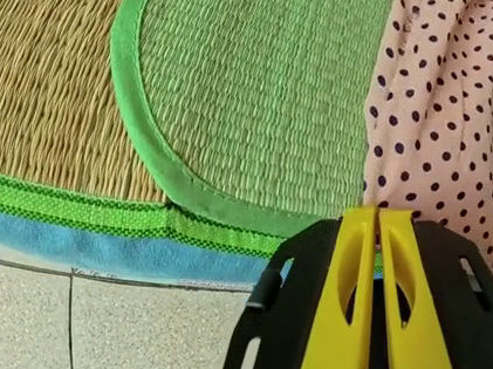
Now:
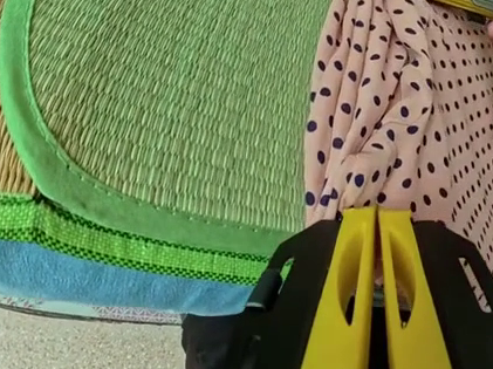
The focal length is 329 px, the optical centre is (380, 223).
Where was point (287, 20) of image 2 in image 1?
[357, 37]
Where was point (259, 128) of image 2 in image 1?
[339, 137]
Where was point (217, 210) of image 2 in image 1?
[308, 207]
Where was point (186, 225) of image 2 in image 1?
[285, 221]
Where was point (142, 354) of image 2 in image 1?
[215, 318]
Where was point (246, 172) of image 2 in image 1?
[330, 176]
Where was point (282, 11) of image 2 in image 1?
[353, 28]
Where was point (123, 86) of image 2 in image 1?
[229, 112]
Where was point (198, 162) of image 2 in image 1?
[292, 170]
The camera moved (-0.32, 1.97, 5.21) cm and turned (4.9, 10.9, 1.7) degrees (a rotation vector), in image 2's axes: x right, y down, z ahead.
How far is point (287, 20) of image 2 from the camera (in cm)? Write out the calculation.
Same point in image 1: (357, 37)
Lens distortion: too large to triangulate
Depth by eye ≈ 24.9 cm
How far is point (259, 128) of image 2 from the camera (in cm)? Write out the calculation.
Same point in image 1: (339, 137)
Lens distortion: too large to triangulate
Depth by eye ≈ 22.2 cm
